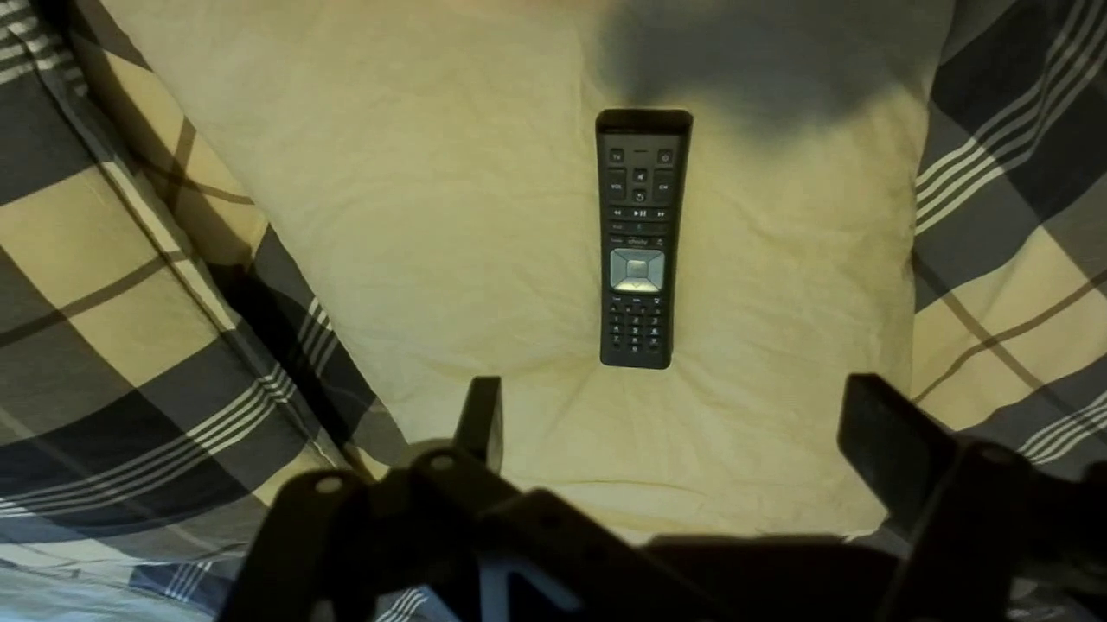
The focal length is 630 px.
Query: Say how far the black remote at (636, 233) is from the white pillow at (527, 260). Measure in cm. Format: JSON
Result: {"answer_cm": 8.3}
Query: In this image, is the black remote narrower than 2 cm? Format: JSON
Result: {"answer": false}
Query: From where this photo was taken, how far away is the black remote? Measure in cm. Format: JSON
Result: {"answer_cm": 36.5}
